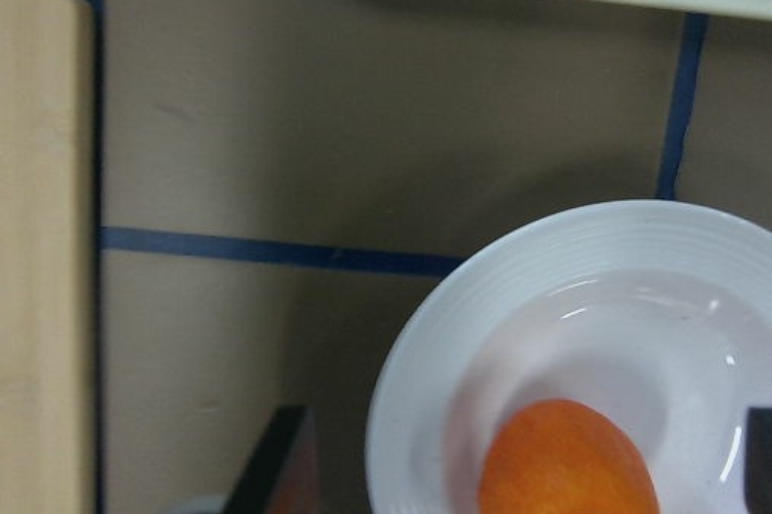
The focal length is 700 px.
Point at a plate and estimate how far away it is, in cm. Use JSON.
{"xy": [672, 317], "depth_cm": 33.8}
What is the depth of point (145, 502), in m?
0.34
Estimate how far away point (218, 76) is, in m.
0.32
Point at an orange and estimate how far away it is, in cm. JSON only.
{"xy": [567, 488], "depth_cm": 29.3}
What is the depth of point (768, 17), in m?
0.33
